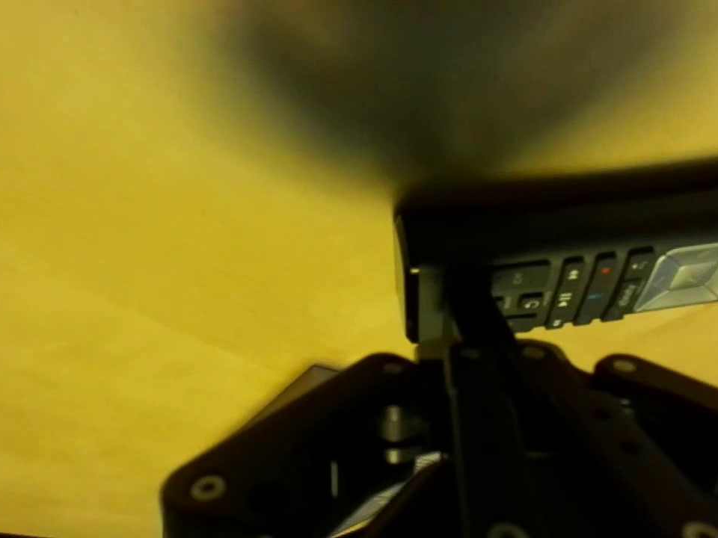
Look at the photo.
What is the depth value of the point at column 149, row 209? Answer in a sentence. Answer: The distance from the camera to the point at column 149, row 209 is 16.8 cm.
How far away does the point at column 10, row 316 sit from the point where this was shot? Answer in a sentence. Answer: The distance between the camera and the point at column 10, row 316 comes out to 20.0 cm.
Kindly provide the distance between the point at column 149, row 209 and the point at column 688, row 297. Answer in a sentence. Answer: The distance of the point at column 149, row 209 from the point at column 688, row 297 is about 17.9 cm.
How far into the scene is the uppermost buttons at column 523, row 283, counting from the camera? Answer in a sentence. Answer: In this image, the depth of the uppermost buttons at column 523, row 283 is roughly 17.1 cm.
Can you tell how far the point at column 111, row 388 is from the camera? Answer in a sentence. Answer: The depth of the point at column 111, row 388 is 24.4 cm.
